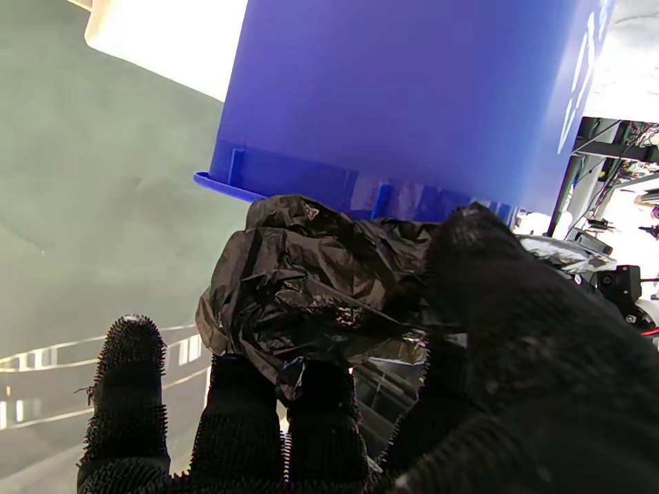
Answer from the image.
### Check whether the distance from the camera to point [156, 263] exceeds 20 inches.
yes

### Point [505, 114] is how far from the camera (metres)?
I'd estimate 0.141 metres.

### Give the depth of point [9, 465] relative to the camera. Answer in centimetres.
Roughly 51.2 centimetres.

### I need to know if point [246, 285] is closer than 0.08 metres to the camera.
no

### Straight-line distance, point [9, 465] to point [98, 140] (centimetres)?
Close to 49.2 centimetres.

